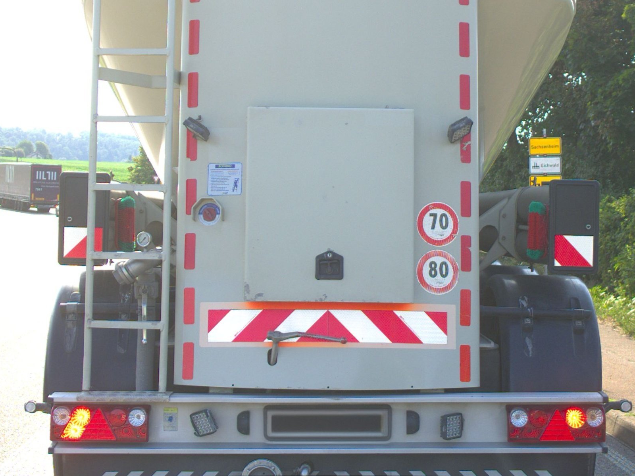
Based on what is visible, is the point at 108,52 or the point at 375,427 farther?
the point at 108,52

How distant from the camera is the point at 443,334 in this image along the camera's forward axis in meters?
5.87

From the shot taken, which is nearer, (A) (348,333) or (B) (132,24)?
(A) (348,333)

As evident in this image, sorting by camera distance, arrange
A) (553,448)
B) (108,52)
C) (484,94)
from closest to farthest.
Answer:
(553,448) → (484,94) → (108,52)

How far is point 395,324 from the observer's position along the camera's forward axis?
5855 millimetres

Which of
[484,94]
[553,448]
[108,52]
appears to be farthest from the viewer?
[108,52]

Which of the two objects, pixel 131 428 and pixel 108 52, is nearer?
pixel 131 428

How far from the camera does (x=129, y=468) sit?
5.83 metres

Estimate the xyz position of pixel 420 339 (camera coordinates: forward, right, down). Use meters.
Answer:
(5.88, 0.44, 0.44)

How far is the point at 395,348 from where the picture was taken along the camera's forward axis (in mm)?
5830

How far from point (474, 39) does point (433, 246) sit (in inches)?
37.9

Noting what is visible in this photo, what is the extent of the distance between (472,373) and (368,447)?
0.56 meters

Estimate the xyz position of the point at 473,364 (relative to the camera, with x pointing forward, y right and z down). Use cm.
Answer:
(590, 68, 55)

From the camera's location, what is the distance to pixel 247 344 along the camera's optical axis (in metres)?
5.84

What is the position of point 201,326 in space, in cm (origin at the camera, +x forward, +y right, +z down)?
(594, -51, 38)

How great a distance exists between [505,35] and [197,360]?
2.03 metres

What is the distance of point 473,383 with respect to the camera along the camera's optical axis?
5882 mm

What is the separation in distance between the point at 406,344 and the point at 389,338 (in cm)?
8

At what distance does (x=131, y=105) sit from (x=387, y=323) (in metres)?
1.99

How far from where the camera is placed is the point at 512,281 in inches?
303

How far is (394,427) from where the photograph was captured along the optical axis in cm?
591

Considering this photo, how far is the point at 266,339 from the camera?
583 cm

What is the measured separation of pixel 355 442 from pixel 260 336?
61 centimetres
